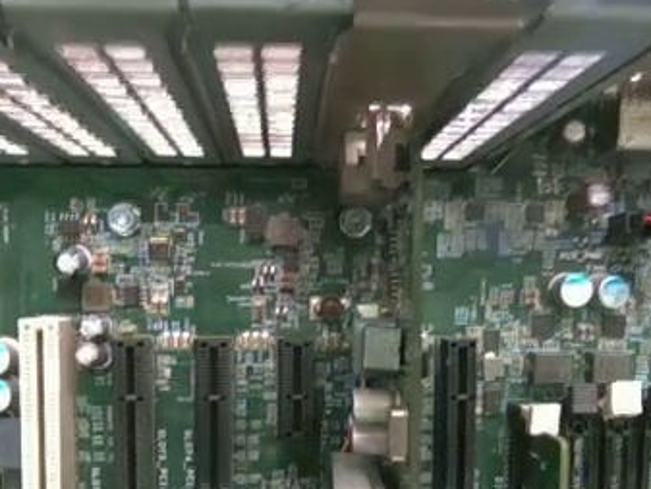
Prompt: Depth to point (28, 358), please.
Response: 178 mm.

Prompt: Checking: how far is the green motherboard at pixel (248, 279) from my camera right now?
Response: 194 mm.

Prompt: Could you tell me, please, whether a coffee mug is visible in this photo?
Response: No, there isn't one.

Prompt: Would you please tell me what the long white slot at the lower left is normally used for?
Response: It is normally used for plugging in an expansion card.

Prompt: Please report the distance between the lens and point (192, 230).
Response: 194 mm.

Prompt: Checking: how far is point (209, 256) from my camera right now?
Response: 193 mm.

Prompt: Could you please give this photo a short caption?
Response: Inside a computer with a green motherboard

